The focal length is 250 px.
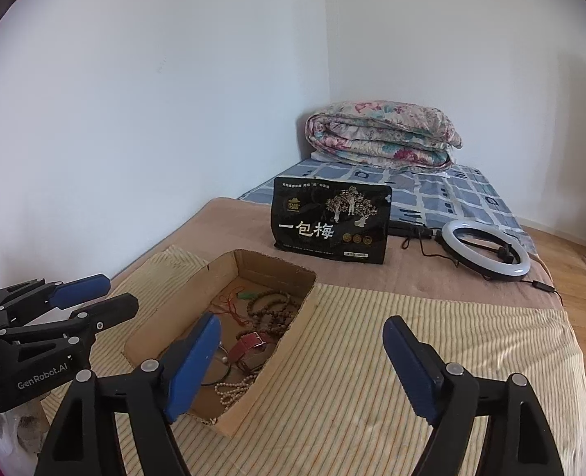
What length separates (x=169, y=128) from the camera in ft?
1.79

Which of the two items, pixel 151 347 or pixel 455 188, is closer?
pixel 151 347

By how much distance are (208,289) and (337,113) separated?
989mm

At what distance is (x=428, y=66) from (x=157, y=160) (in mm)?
1532

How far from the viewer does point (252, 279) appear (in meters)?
0.44

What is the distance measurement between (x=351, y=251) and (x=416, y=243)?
182mm

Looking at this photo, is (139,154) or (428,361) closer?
(428,361)

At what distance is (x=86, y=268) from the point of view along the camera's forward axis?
40.8 centimetres

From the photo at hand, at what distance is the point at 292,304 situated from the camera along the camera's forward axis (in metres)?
0.39

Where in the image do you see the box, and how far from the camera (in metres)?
(293, 323), 0.288 metres

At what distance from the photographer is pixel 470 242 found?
1.646ft

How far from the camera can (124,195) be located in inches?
18.77

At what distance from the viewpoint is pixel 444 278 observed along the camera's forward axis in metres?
0.42

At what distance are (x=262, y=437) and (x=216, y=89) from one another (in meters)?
0.83

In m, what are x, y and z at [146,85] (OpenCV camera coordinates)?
(-0.345, -0.362, 0.440)

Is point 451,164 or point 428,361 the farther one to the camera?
point 451,164

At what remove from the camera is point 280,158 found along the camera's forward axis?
1.10m

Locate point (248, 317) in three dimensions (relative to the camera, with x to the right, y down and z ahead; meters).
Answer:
(-0.068, 0.120, 0.365)
